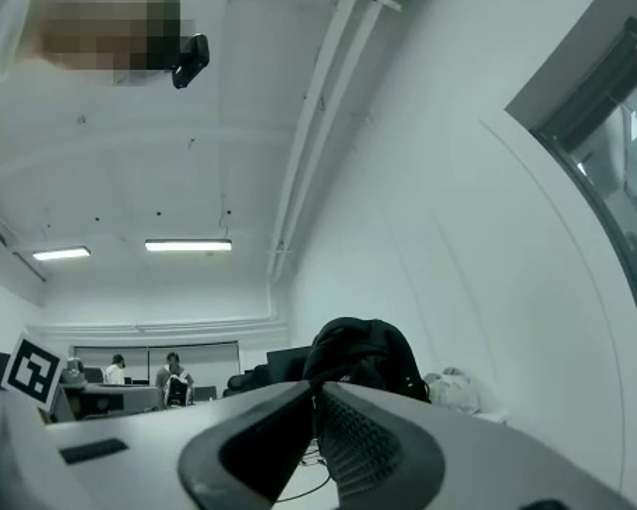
Between the surface at (423, 192) and the surface at (478, 408), which is further from where the shot was taken? Answer in a sentence.
The surface at (423, 192) is further away.
Tell me which of the surface at (242, 301) and the surface at (328, 179) sits nearer to the lens. Tell me briefly.
The surface at (328, 179), by the look of it.
For the surface at (446, 105) and the surface at (193, 372), which is farther from the camera? Answer in a sentence.
The surface at (193, 372) is further.
